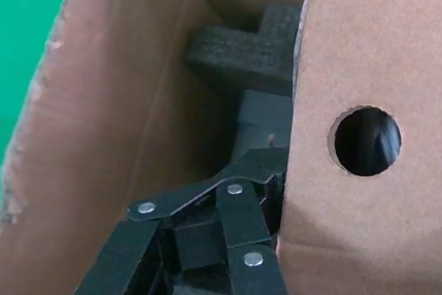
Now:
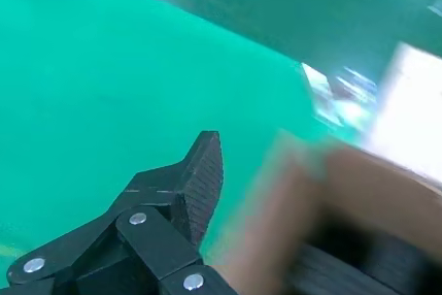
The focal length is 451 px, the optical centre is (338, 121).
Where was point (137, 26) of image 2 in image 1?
out of view
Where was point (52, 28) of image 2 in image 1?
out of view
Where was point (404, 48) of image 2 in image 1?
out of view
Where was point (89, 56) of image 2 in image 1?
out of view
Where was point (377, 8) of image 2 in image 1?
out of view
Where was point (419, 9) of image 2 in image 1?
out of view
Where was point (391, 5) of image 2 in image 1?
out of view
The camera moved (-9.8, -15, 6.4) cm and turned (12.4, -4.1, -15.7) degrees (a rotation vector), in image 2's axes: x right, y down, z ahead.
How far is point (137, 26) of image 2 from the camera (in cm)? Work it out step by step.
In image 1: out of view, so can't triangulate
Estimated depth ≈ 61.3 cm
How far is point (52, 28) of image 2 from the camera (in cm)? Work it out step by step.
In image 1: out of view, so can't triangulate
Estimated depth ≈ 62.6 cm
